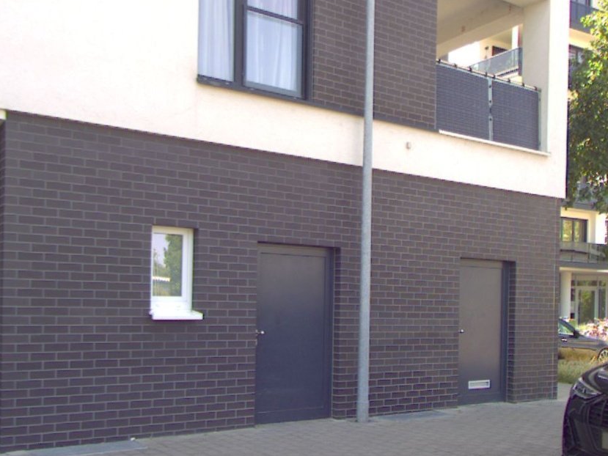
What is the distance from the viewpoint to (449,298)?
9855mm

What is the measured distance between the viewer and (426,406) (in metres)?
9.24

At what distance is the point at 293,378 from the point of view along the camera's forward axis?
833cm

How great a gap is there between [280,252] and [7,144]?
3221 millimetres

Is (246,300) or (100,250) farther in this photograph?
(246,300)

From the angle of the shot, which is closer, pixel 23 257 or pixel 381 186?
pixel 23 257

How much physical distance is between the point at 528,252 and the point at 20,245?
746cm

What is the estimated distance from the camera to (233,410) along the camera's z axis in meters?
7.75

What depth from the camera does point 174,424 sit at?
732cm

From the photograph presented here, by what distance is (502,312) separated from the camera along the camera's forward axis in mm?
10731

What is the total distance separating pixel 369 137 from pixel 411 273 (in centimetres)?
177

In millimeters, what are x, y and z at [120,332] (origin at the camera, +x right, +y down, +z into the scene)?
(-1818, 990, 6984)

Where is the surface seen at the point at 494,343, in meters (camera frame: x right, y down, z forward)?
(2.76, 1.62, 10.59)

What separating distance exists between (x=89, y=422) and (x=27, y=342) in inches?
38.3

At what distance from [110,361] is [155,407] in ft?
2.24

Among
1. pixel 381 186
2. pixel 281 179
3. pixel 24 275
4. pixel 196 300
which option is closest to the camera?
pixel 24 275

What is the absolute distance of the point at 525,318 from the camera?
1094 cm

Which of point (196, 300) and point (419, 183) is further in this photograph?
point (419, 183)

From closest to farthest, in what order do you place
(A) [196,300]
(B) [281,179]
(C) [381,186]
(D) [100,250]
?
(D) [100,250]
(A) [196,300]
(B) [281,179]
(C) [381,186]

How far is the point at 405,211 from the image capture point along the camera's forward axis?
9.54 meters

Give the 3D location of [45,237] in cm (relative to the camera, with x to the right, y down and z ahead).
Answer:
(-241, 8, 663)

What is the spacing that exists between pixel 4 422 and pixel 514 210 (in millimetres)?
7563

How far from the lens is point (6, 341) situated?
6.34 metres
